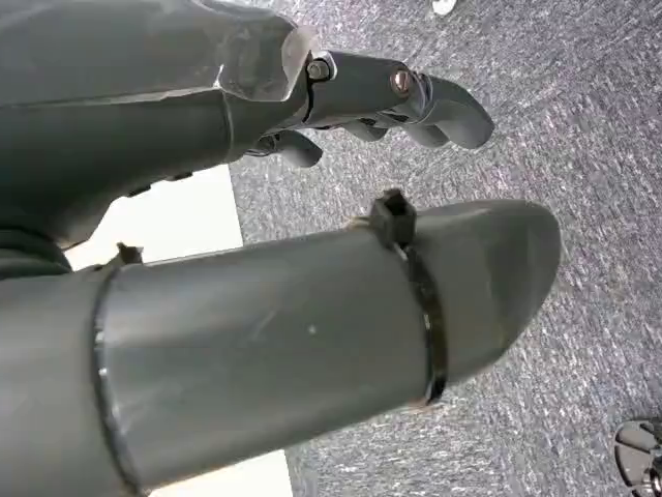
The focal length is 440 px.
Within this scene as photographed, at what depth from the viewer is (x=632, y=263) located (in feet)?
1.723

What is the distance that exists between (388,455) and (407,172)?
22.06 inches

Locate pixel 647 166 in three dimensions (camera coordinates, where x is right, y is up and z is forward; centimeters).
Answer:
(39.4, 10.3, 51.3)

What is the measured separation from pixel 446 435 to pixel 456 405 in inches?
2.46

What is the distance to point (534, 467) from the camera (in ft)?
2.069

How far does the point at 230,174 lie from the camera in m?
1.448

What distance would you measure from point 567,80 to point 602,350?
14.84 inches

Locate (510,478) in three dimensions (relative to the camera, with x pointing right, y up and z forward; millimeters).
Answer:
(281, -361, 662)

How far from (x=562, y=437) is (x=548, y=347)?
0.127 meters

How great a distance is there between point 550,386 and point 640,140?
0.357 metres

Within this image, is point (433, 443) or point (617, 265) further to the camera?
point (433, 443)

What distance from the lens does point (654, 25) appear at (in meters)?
0.507

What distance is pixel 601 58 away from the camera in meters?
0.555

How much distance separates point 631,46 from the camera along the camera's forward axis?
526mm

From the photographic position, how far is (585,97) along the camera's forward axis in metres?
0.572

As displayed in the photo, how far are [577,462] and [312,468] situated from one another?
67.2cm

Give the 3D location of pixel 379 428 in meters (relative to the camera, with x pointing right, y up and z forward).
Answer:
(0.099, -0.366, 0.894)

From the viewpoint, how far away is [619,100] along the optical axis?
53.8cm

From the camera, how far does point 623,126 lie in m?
0.535

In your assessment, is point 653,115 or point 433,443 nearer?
point 653,115

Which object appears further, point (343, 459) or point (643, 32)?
point (343, 459)
